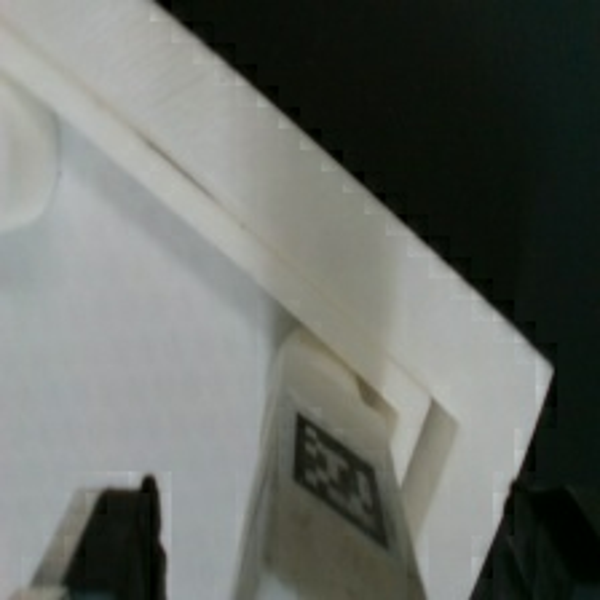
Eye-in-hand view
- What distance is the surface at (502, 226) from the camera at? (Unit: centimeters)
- 14.2 centimeters
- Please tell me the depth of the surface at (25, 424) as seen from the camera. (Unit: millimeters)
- 155 millimeters
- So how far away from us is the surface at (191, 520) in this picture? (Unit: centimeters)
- 15.6 centimeters
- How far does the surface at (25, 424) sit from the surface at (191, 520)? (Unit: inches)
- 2.5 inches
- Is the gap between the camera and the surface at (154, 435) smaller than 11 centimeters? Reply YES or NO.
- NO
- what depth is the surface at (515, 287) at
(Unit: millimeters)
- 144 millimeters
